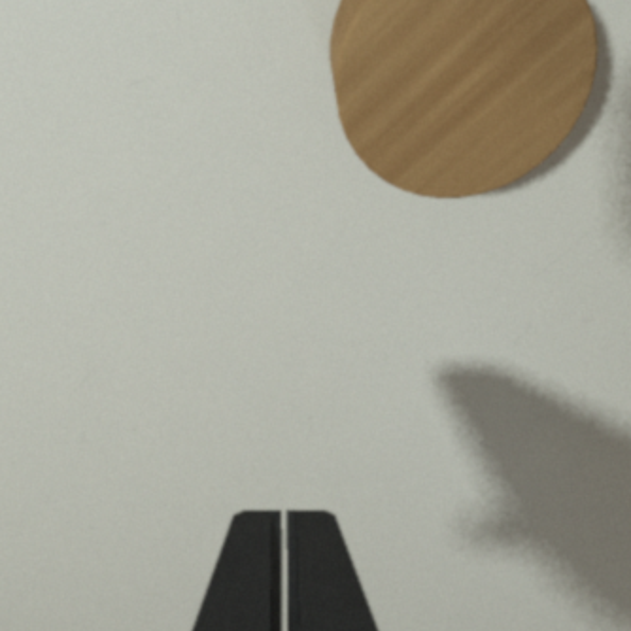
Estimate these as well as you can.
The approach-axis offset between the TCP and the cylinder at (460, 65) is 3 in.
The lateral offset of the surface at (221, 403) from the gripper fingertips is 1 in to the left.
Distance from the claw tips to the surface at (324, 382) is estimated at 5 in.
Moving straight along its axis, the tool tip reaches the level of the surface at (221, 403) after 5 in.
